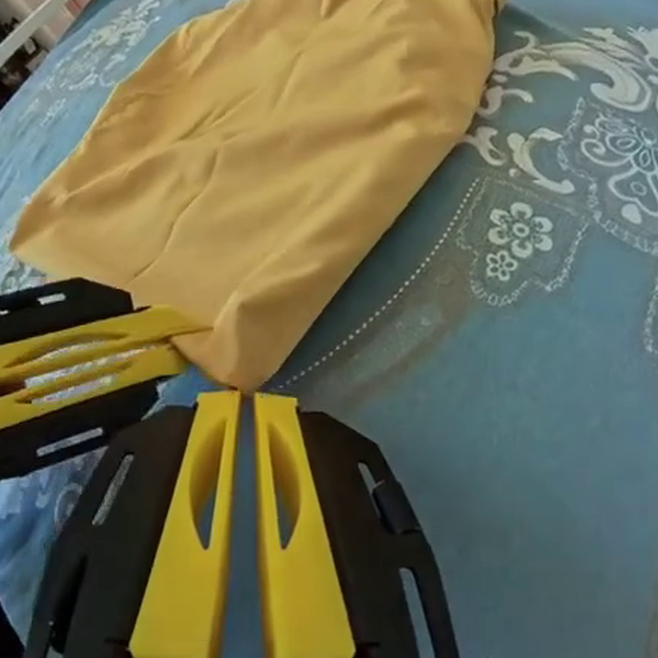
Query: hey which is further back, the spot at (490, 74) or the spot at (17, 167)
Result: The spot at (17, 167).
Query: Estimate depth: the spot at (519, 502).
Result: Roughly 18.0 cm.
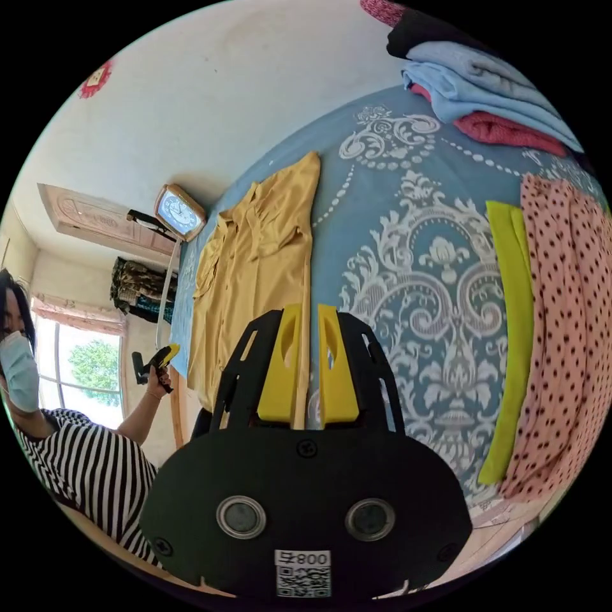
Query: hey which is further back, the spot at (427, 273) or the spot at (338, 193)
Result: The spot at (338, 193).
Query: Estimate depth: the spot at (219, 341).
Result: Roughly 57.7 cm.
